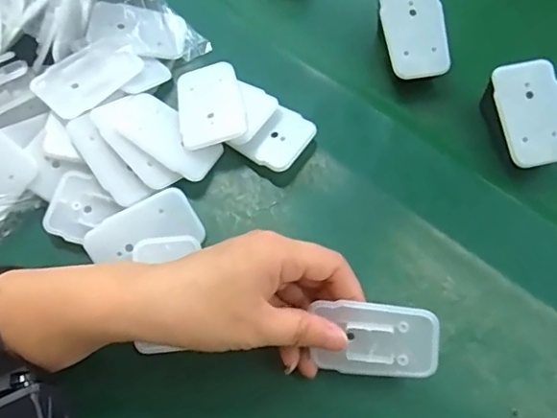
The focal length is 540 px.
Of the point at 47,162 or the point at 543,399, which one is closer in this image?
the point at 543,399

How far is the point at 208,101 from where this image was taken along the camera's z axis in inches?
14.49

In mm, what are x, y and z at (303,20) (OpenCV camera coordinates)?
(20, -151, 429)

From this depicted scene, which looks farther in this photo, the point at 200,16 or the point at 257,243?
the point at 200,16

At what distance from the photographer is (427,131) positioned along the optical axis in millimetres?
391

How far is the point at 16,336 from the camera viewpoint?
265 mm

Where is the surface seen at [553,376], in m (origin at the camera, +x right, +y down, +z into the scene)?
(0.165, 0.100, 0.323)

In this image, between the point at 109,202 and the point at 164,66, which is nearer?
the point at 109,202

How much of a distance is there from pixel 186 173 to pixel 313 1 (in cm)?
18.8

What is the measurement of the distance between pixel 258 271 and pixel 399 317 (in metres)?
0.081

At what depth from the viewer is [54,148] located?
35.4cm

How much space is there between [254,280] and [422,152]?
0.179 meters

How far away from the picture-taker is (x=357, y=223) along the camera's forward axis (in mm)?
362

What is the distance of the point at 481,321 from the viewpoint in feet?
1.095

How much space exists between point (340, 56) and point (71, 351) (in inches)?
11.20

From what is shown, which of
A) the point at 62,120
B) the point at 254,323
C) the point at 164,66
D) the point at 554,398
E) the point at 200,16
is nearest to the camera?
the point at 254,323

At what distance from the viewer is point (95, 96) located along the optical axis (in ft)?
1.189

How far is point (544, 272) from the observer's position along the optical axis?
34.0 cm

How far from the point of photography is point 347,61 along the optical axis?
1.362ft

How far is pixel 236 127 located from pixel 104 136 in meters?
0.085

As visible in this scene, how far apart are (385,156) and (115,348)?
220 mm

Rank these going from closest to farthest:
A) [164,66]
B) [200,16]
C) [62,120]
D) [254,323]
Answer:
[254,323], [62,120], [164,66], [200,16]

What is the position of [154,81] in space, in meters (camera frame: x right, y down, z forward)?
(-0.088, -0.090, 0.379)
